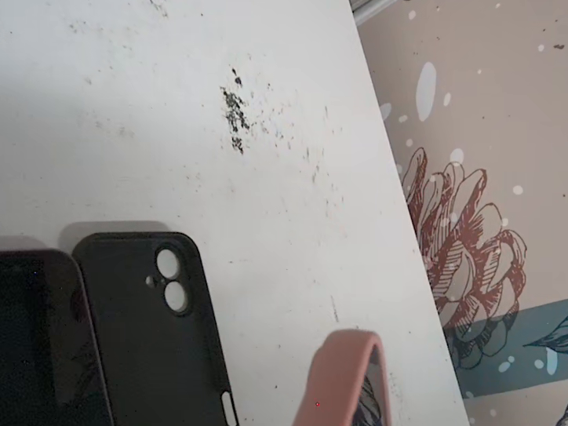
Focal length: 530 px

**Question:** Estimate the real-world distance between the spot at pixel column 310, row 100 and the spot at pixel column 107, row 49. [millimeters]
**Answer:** 222

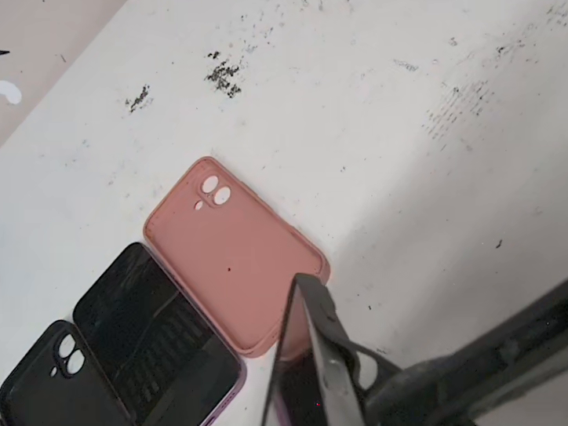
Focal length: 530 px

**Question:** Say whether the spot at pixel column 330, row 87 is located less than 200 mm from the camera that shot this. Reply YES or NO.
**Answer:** NO

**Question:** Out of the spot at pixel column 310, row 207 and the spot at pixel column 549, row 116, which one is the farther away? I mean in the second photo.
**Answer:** spot at pixel column 310, row 207

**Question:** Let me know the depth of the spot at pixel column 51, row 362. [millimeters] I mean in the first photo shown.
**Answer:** 228

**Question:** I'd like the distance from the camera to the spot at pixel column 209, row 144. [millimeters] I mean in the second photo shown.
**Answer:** 428

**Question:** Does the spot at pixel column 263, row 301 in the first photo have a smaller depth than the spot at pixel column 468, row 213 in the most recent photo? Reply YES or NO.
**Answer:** NO

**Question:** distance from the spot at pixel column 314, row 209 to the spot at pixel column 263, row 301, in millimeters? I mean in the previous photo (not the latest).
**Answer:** 119

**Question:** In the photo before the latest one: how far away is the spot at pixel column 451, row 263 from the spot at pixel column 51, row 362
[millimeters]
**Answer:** 529

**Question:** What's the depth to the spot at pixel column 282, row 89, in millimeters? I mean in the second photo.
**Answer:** 421

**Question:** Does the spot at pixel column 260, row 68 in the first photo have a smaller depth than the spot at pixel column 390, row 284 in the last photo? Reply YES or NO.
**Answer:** NO

